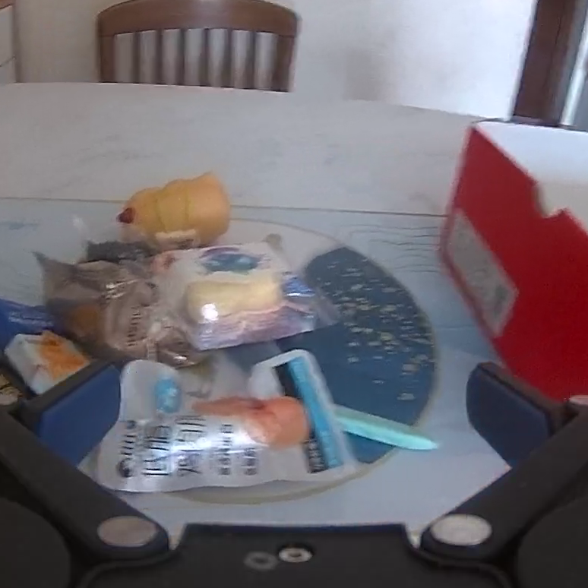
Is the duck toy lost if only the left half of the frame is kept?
no
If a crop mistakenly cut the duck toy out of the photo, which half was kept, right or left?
right
